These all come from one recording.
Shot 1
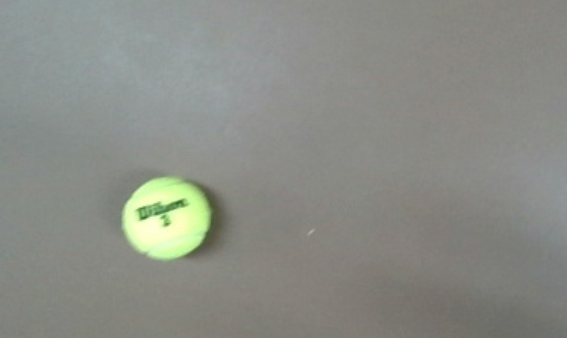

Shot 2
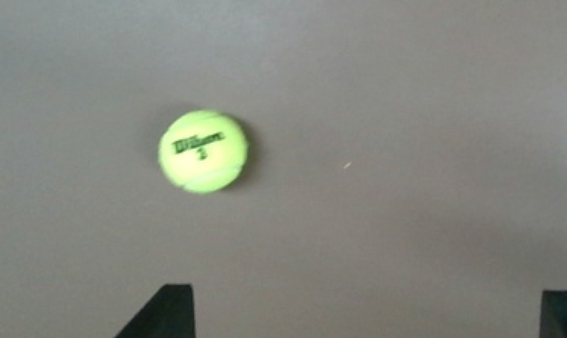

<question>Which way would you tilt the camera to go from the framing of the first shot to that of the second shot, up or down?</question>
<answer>down</answer>
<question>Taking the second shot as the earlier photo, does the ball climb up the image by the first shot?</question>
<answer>no</answer>
